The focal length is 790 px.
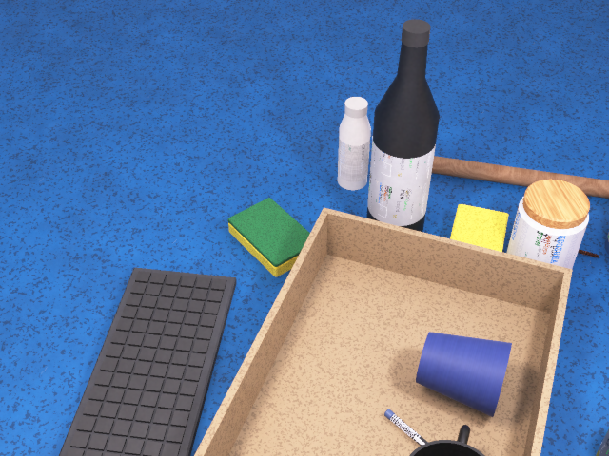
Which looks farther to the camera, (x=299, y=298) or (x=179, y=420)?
(x=299, y=298)

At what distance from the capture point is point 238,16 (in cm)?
145.6

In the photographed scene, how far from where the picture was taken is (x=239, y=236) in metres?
1.02

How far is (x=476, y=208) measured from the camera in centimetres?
102.1

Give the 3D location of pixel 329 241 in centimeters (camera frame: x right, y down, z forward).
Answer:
(3.2, 1.7, 99.6)

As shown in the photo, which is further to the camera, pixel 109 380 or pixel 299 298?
pixel 299 298

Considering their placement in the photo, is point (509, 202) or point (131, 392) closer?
point (131, 392)

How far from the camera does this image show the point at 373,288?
97.1 cm

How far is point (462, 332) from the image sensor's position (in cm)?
92.2

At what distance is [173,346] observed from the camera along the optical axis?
89.1cm

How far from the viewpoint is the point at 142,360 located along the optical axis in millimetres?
879

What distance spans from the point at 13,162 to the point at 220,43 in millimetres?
432

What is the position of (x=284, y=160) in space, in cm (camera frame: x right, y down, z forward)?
(-3.0, -10.0, 115.6)

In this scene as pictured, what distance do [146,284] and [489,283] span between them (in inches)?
16.34

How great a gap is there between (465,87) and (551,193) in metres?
0.42

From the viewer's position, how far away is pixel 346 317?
0.94 m

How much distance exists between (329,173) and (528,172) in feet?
0.91

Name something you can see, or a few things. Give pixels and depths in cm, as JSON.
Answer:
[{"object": "sponge", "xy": [269, 235], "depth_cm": 100.7}, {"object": "keyboard", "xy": [153, 367], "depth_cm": 87.0}]
